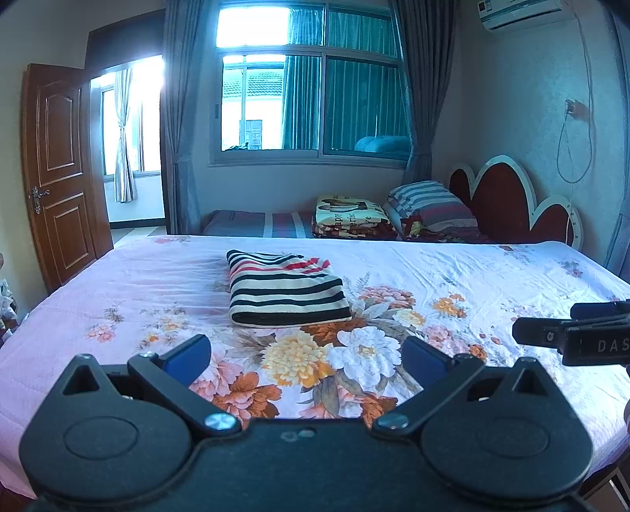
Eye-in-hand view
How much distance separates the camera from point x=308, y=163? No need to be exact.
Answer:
About 220 cm
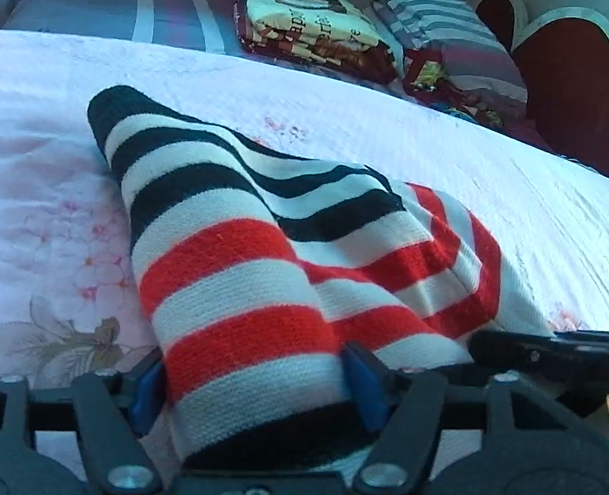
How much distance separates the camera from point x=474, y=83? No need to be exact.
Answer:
About 136 cm
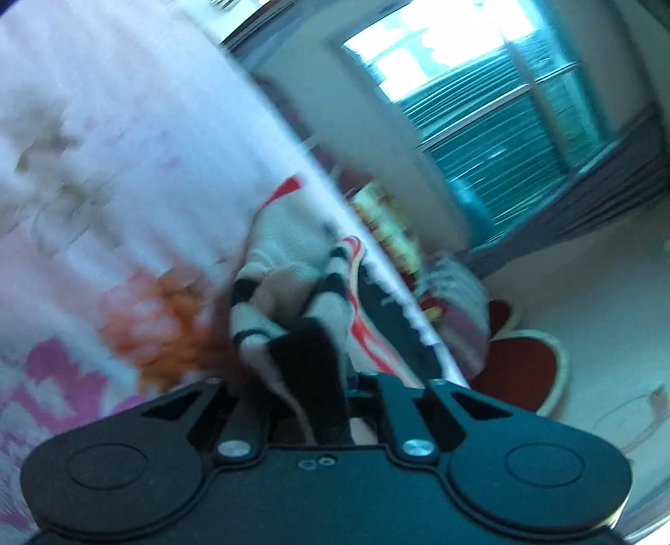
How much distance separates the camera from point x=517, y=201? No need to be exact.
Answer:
About 179 cm
